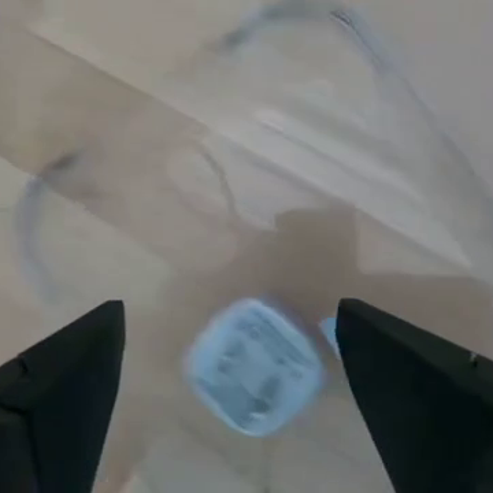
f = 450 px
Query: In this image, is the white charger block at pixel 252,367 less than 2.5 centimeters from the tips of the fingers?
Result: yes
